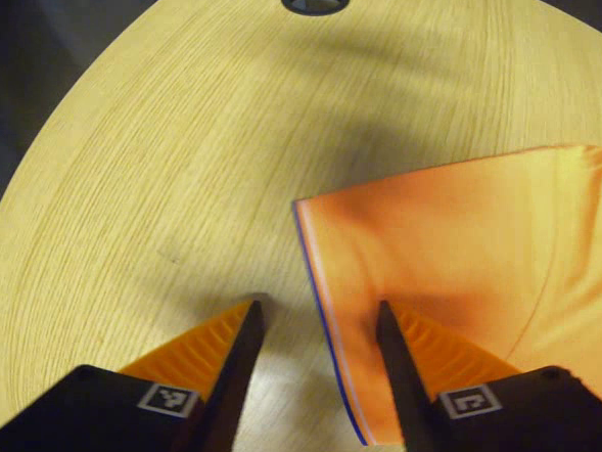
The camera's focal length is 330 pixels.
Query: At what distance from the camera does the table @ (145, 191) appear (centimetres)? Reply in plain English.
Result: Measured from the camera, the table @ (145, 191) is 17.4 cm away.
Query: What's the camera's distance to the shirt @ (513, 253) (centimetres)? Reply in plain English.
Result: From the lens, the shirt @ (513, 253) is about 15.5 cm away.
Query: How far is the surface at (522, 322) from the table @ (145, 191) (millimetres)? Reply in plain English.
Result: In the real scene, the surface at (522, 322) and the table @ (145, 191) are separated by 231 mm, point to point.
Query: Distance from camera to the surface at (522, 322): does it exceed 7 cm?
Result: Yes.
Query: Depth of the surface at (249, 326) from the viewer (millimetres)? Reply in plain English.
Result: The surface at (249, 326) appears at a camera distance of 137 mm.
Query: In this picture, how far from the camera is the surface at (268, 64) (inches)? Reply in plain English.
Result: The range from the camera to the surface at (268, 64) is 7.3 in.
